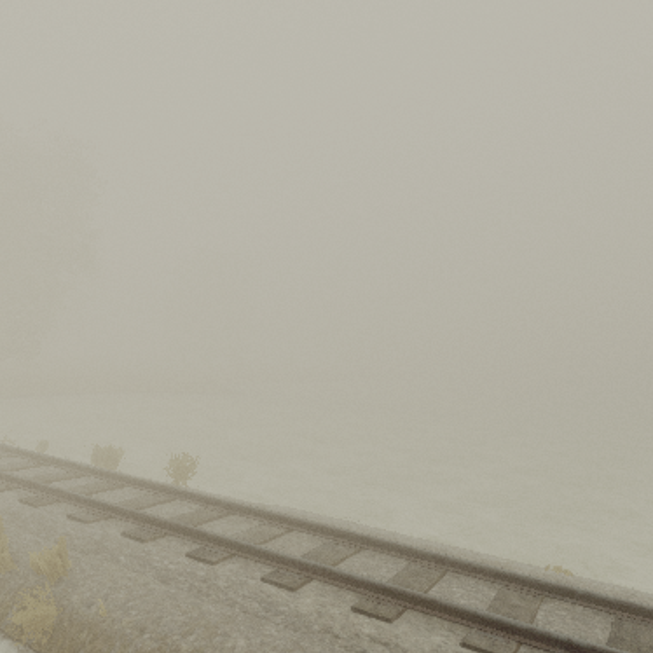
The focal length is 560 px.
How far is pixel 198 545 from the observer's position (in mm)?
9645

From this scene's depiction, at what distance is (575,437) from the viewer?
32.8 meters

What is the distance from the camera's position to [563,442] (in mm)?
30724

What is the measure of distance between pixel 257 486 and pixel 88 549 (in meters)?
9.71

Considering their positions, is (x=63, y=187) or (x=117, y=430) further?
(x=63, y=187)

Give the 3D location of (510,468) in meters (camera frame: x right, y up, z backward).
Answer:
(7.70, -5.70, -24.04)

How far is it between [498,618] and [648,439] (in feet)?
106

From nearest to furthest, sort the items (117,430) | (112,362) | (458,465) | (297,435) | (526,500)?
(526,500)
(458,465)
(117,430)
(297,435)
(112,362)

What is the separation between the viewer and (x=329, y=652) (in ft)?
23.0

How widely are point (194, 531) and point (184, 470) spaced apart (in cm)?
469

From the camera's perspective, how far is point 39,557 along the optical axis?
28.6 feet

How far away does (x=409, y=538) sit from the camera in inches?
439

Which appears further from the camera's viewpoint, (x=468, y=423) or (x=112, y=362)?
(x=112, y=362)

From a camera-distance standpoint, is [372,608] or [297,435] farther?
[297,435]

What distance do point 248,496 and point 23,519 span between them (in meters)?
7.88

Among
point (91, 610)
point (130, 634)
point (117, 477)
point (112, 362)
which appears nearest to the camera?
point (130, 634)

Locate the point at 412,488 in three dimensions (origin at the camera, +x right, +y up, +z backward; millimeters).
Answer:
(3012, -5316, -20025)

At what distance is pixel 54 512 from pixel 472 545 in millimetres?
9394
